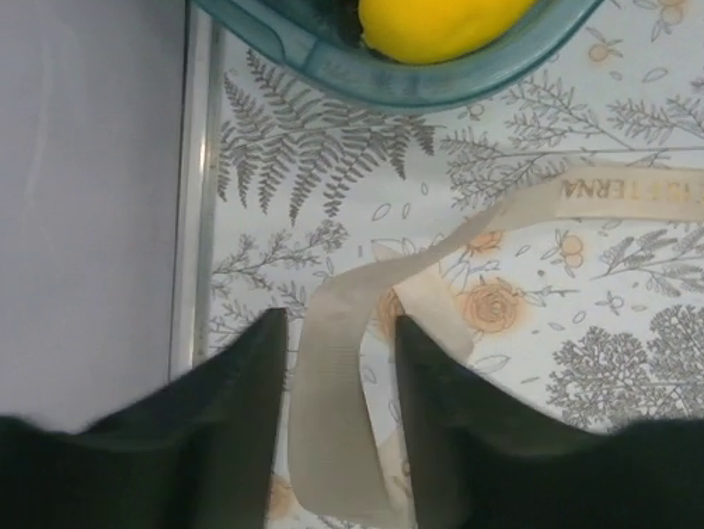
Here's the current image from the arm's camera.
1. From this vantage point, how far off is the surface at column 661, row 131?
27.2 cm
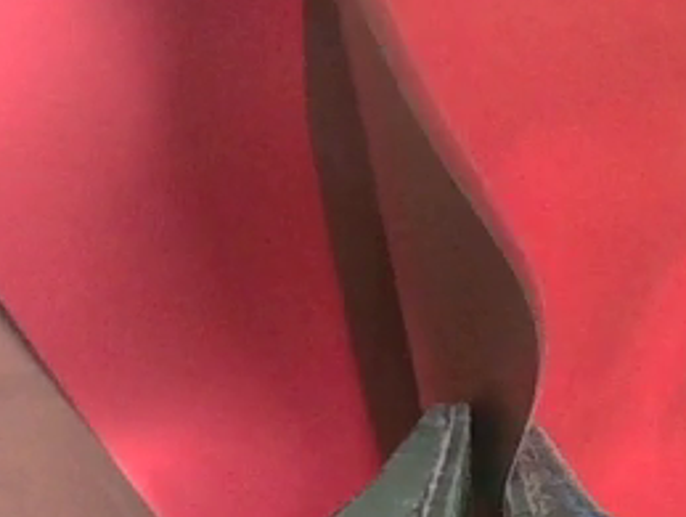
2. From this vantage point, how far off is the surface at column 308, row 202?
24.7 cm
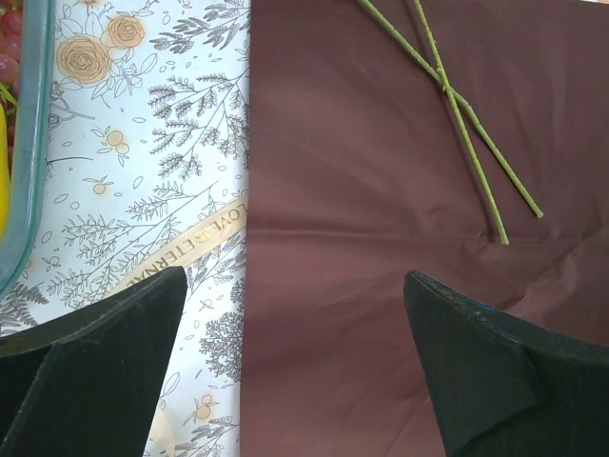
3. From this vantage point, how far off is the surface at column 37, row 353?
6.6 cm
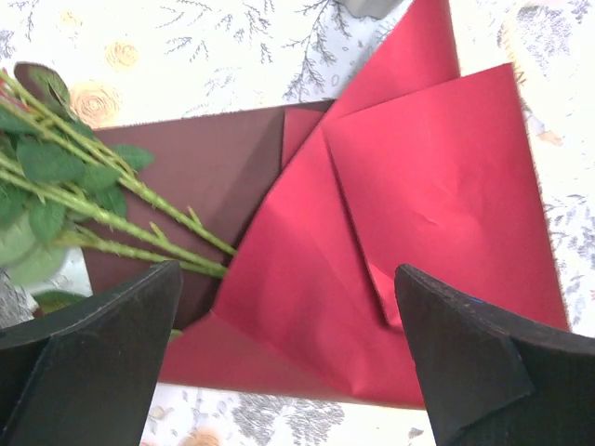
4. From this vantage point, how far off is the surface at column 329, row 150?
23.7 cm
